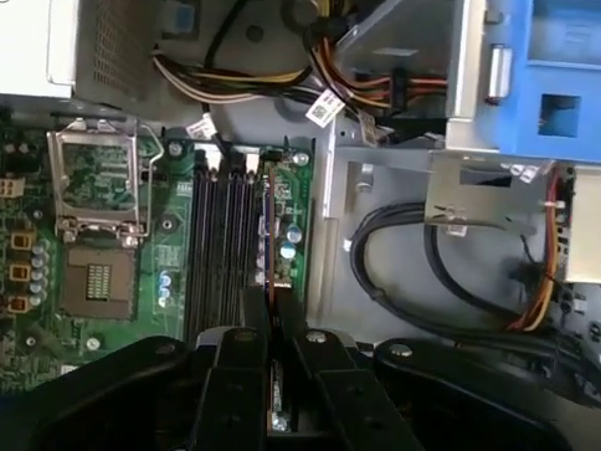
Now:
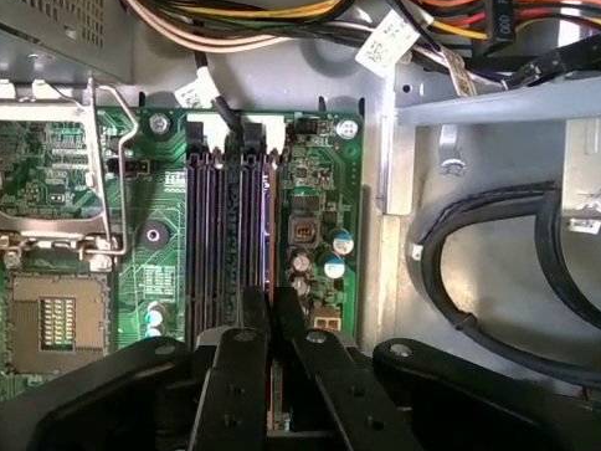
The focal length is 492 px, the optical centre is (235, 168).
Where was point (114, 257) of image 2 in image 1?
[140, 238]
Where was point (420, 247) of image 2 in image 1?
[350, 242]
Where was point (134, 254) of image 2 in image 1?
[153, 236]
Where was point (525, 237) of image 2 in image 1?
[418, 237]
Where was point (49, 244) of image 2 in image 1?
[96, 227]
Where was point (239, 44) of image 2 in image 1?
[231, 98]
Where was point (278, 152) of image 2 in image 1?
[254, 172]
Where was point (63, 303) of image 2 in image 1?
[102, 269]
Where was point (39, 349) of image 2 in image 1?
[84, 300]
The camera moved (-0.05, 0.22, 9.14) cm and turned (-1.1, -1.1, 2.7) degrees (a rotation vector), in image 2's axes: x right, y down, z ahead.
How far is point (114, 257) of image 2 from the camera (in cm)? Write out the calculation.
Same point in image 1: (140, 238)
Lens distortion: small
Corrected for the turn = (140, 238) rotated by (1.1, 1.1, -2.7) degrees = (153, 232)
Parallax in x = 153 - 114 = 39 px
Pixels from centre = 153 - 235 = -82 px
Depth = (focal length · move right - pixels from centre · move ahead) / parallax = (492 · (-0.05) - (-82) · 9.14) / 39 = (-24.6 - (-749.48)) / 39 = 724.88 / 39 = 18.6 cm
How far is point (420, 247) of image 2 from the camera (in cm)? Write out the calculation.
Same point in image 1: (350, 242)
Lens distortion: small
Corrected for the turn = (350, 242) rotated by (1.1, 1.1, -2.7) degrees = (363, 227)
Parallax in x = 363 - 420 = -57 px
Pixels from centre = 363 - 235 = 128 px
Depth = (focal length · move right - pixels from centre · move ahead) / parallax = (492 · (-0.05) - 128 · 9.14) / (-57) = (-24.6 - 1169.92) / (-57) = -1194.52 / (-57) = 21.0 cm
